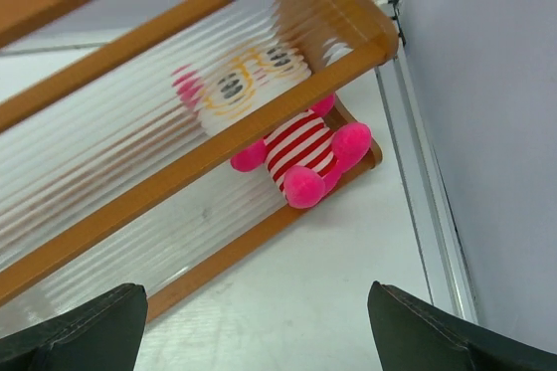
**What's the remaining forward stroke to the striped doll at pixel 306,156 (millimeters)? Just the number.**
224

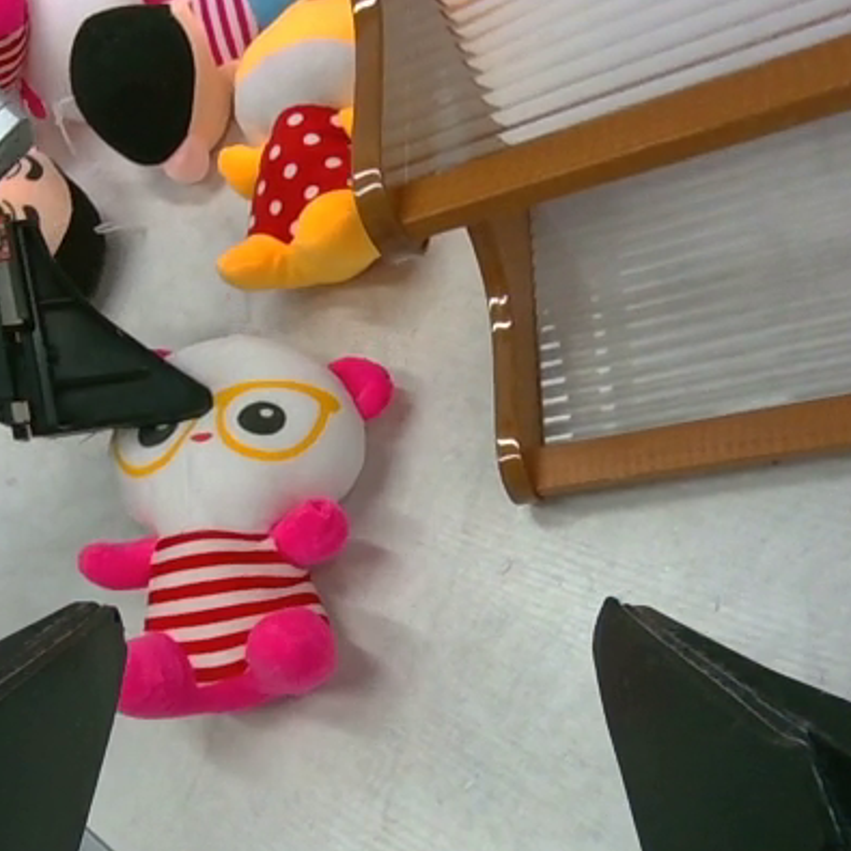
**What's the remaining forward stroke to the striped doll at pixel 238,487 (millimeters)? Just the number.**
180

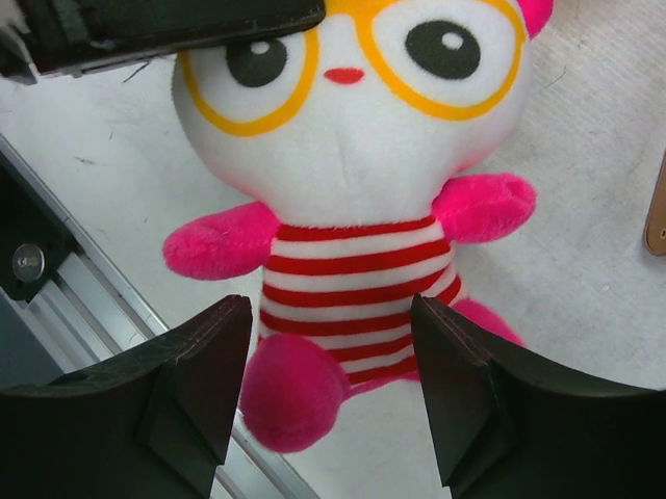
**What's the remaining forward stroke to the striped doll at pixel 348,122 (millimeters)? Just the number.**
29

